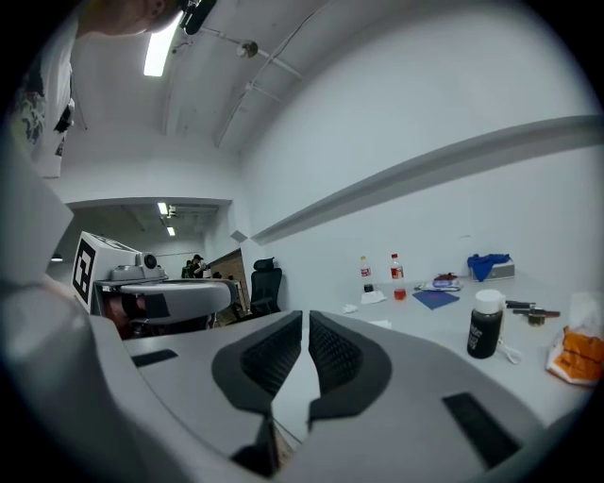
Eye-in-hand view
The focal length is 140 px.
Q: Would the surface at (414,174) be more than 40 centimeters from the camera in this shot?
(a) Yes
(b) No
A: a
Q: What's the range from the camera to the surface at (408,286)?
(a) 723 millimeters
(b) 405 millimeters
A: a
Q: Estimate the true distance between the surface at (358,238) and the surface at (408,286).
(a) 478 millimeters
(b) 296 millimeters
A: a
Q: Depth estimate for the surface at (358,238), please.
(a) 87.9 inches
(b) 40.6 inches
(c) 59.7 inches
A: b
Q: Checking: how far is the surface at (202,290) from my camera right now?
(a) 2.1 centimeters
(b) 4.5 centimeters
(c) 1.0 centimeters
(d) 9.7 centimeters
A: d
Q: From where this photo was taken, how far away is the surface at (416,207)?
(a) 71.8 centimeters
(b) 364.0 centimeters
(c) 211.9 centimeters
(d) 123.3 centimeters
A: a
